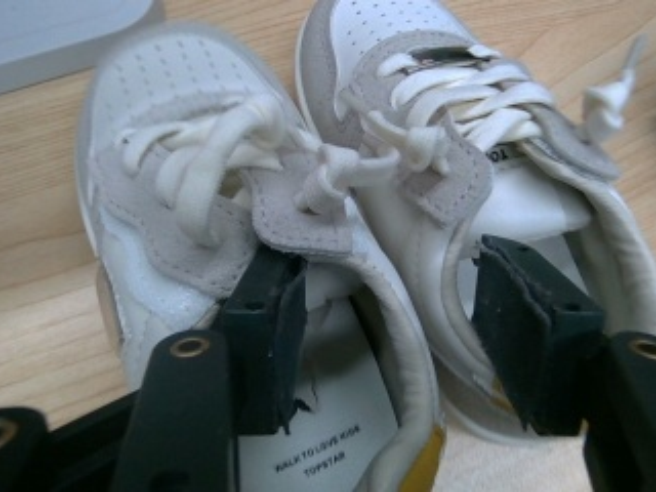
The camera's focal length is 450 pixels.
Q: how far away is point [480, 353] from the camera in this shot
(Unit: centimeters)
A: 9.1 cm.
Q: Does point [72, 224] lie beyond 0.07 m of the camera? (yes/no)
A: Yes.
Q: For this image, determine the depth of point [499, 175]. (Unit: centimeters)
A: 11.0 cm.
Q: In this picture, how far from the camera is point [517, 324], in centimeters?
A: 7.7 cm.
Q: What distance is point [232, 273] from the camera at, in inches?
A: 3.4 in.
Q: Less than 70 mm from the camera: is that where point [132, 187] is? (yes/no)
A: No.
